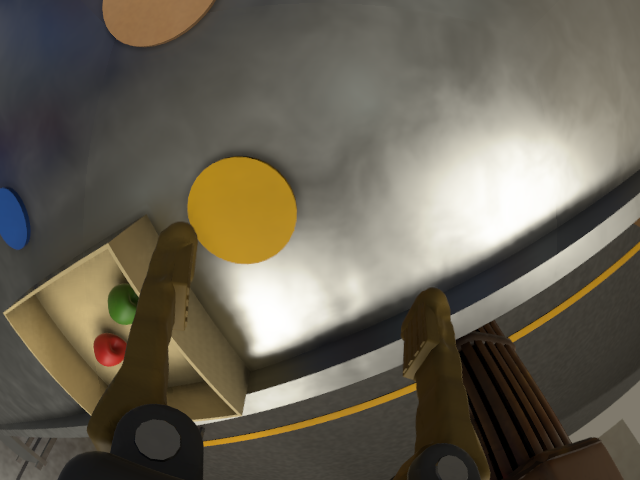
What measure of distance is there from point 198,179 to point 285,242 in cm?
7.7

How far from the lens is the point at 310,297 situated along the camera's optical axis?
242 mm

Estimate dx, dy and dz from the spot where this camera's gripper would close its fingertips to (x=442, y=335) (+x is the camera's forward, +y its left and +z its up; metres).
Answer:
(-0.027, -0.054, -0.018)

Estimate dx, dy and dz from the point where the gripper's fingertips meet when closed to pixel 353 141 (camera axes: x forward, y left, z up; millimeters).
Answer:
(59, -28, 85)

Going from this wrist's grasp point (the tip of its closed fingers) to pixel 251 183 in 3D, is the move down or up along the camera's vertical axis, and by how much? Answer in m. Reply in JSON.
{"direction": "up", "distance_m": 0.057}

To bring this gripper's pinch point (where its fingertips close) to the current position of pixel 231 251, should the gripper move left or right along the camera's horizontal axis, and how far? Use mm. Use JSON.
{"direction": "left", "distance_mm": 60}

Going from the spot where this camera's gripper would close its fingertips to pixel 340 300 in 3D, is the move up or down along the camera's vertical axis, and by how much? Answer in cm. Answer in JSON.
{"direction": "down", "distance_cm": 3.0}

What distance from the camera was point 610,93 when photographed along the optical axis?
168mm

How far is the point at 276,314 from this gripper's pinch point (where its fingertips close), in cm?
12.6

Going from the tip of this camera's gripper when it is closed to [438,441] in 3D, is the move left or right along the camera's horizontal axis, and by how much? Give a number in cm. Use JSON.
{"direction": "right", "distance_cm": 3.8}

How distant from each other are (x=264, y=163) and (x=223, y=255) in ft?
0.25

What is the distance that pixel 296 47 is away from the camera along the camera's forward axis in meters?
0.17

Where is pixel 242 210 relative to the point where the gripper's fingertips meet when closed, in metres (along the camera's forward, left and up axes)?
(0.070, 0.048, 0.040)

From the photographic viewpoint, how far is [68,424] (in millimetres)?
328

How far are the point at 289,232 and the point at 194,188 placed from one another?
75 millimetres

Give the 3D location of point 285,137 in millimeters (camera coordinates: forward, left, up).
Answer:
(191, 23, 68)

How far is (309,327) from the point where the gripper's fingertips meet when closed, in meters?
0.13

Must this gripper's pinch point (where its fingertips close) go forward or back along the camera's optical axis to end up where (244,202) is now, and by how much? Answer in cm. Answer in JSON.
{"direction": "forward", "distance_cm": 6.8}

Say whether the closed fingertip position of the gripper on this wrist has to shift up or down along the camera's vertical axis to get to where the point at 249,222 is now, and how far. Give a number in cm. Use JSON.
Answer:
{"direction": "up", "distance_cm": 3.2}

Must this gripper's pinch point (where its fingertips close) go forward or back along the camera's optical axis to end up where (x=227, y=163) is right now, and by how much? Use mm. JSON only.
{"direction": "forward", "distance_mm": 57}
